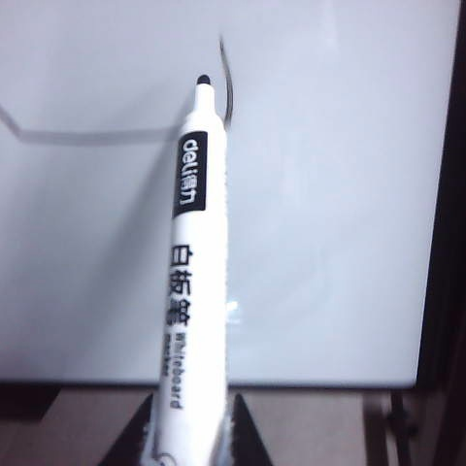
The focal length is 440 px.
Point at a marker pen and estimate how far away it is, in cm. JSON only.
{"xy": [191, 388], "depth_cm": 9.2}
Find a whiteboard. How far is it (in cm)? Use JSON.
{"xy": [48, 191], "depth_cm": 23.1}
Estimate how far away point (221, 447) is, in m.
0.08
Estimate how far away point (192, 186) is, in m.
0.12
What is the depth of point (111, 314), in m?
0.31
